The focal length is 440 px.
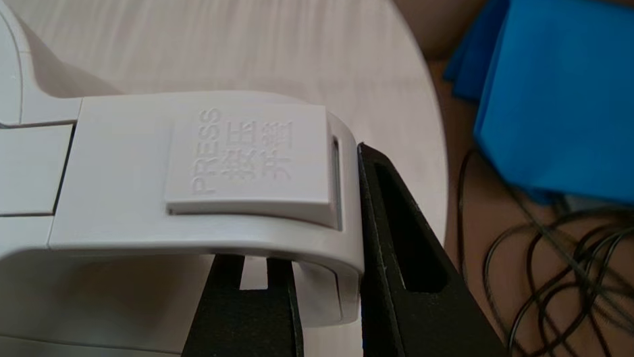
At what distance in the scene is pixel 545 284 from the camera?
0.57m

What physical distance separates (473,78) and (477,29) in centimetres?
7.0

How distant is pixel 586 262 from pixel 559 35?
11.20 inches

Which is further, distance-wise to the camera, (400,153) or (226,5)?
(226,5)

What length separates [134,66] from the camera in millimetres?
316

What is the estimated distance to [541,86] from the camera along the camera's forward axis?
1.756 feet

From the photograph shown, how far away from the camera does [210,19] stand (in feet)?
1.10

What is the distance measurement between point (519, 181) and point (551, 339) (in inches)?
7.67

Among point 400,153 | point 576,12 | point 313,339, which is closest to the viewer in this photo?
point 313,339

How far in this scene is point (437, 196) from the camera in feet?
0.95

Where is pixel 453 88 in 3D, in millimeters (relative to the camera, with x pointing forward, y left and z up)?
(673, -205, 137)

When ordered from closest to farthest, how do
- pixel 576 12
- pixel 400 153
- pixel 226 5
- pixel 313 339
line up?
pixel 313 339
pixel 400 153
pixel 226 5
pixel 576 12

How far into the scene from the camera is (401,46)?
0.34 meters

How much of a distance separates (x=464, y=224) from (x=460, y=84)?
0.21m

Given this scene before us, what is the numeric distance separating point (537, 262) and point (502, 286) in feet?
0.19

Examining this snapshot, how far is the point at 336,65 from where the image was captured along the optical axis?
1.068 ft

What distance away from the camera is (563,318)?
0.56 m

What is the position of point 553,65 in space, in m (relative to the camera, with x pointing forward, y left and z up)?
(0.532, -0.280, 0.135)

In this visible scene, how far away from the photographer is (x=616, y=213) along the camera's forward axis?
59.0cm

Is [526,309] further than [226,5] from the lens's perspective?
Yes

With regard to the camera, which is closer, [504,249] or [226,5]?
[226,5]

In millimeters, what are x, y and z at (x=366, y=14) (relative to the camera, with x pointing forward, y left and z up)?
(344, -38, 130)

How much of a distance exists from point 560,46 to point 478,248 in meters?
0.27
